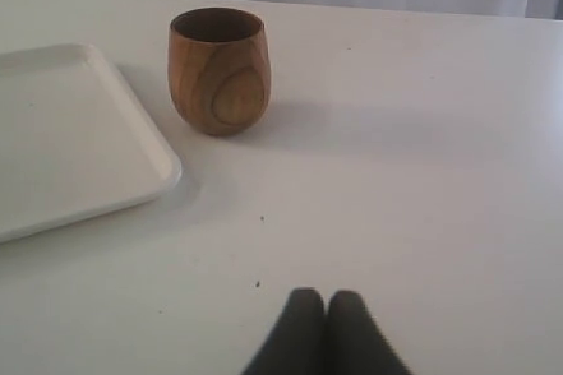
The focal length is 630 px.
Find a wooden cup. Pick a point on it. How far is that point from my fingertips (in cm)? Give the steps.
Where the fingertips would meet: at (327, 360), depth ≈ 12.0 cm
Wooden cup: at (220, 72), depth ≈ 46.4 cm
Forward = object depth − fingertip depth = 46.4 − 12.0 = 34.4 cm
Right of the fingertips ≈ -7.4 cm
Down from the fingertips ≈ -11.6 cm
Distance = √(forward² + right² + down²) = √(34.4² + (-7.4)² + (-11.6)²) = 37.0 cm
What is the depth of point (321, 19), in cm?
71.9
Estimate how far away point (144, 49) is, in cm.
62.5
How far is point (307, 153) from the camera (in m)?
0.479
